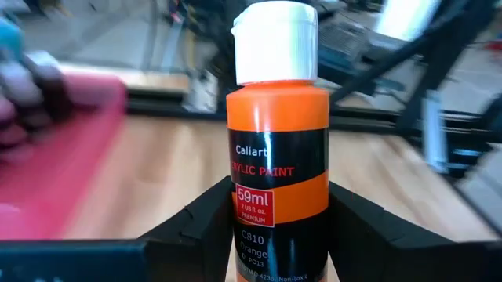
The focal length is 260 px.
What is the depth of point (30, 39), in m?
2.600
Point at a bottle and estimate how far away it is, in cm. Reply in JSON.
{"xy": [278, 109], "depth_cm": 7.4}
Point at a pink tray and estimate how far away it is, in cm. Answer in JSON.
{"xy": [32, 192], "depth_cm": 28.8}
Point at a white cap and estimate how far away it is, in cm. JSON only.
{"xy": [274, 30], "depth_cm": 7.4}
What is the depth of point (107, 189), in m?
0.308
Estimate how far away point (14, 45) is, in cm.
31.8
